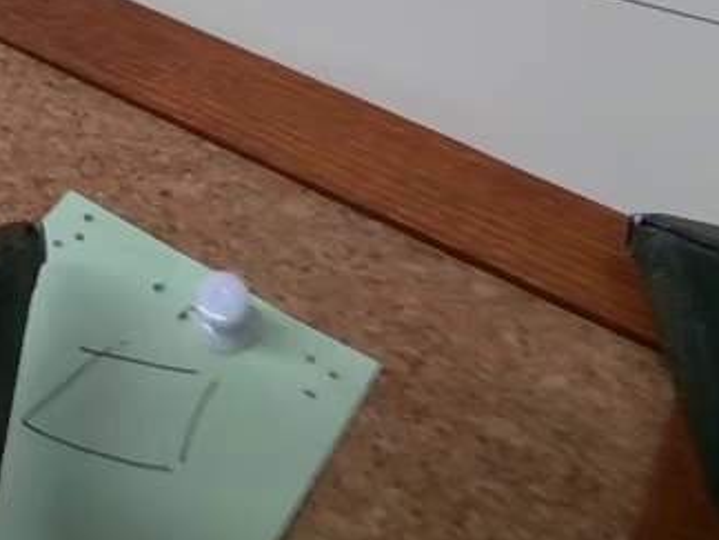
[INFO] point [338, 154] distance to camera (cm): 13
[INFO] the small pale green note seen at [140, 525] distance to camera (cm): 10
[INFO] point [191, 530] distance to camera (cm): 10
[INFO] point [635, 298] distance to camera (cm): 12
[INFO] point [238, 261] distance to camera (cm): 12
[INFO] point [41, 301] distance to camera (cm): 11
[INFO] closest to lens, point [702, 54] or point [331, 227]: point [331, 227]
[INFO] range the small pale green note seen at [140, 525] to point [238, 261] (cm): 4
